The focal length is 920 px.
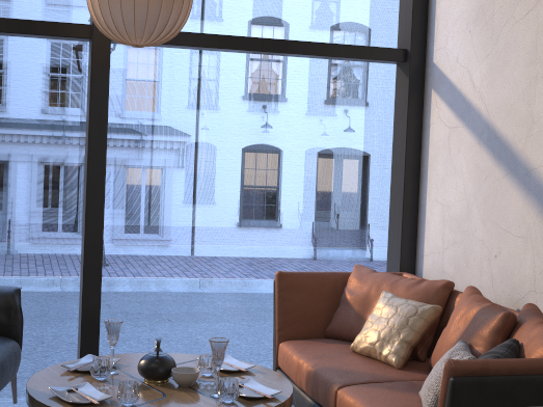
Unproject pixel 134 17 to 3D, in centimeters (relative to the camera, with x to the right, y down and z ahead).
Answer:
(-57, -78, 383)

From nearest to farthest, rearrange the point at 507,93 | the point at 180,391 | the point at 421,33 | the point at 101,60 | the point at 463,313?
the point at 180,391 < the point at 463,313 < the point at 507,93 < the point at 101,60 < the point at 421,33

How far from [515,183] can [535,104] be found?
393 millimetres

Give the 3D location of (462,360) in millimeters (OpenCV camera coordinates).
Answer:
(641, 527, 3100)

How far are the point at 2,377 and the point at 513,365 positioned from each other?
7.73ft

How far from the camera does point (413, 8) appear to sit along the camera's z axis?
17.4 feet

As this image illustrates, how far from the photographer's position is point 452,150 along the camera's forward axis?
197 inches

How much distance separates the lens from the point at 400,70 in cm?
546

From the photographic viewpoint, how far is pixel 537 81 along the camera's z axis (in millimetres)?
4182

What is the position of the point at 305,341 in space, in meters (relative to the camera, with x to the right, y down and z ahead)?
(0.18, 0.74, 4.97)

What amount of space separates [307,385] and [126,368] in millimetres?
907

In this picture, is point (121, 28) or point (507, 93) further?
point (507, 93)

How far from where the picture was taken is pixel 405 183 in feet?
17.6

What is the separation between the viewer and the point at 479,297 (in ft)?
13.7

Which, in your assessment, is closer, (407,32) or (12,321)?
(12,321)

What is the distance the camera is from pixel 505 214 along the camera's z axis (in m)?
4.44

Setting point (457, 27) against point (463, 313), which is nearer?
point (463, 313)

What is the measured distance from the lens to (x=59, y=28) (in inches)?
191

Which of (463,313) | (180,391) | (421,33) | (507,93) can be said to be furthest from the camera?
(421,33)

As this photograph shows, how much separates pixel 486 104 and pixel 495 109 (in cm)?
10

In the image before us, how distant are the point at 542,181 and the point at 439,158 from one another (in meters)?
1.07

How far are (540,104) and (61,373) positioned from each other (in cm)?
242

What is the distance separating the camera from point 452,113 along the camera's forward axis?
5005mm
